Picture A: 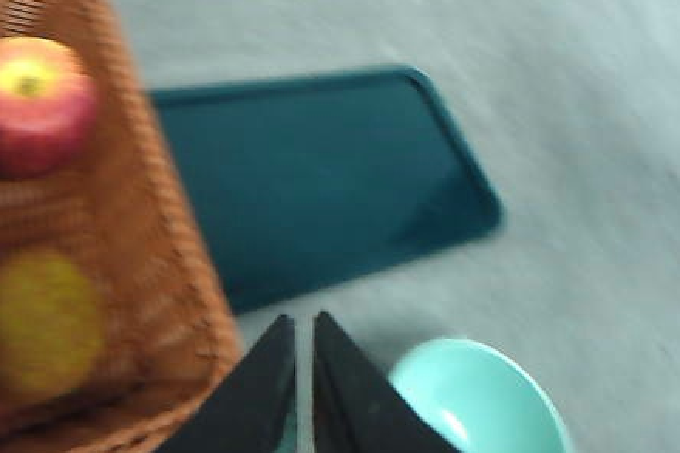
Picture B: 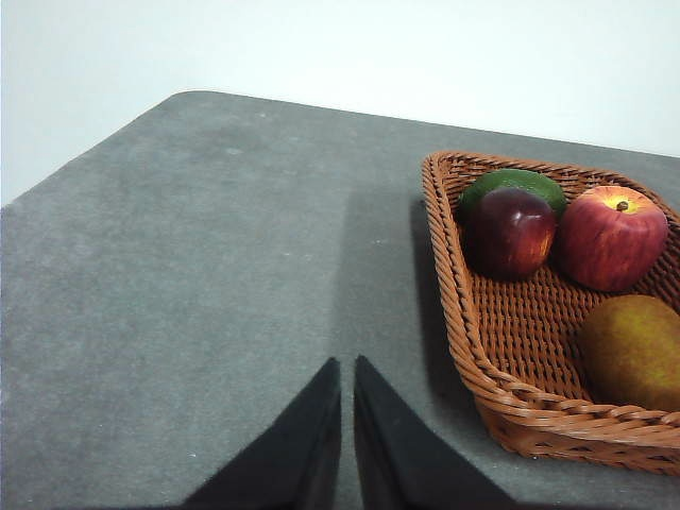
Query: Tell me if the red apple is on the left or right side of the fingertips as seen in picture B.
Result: Right
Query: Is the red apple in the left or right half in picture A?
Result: Left
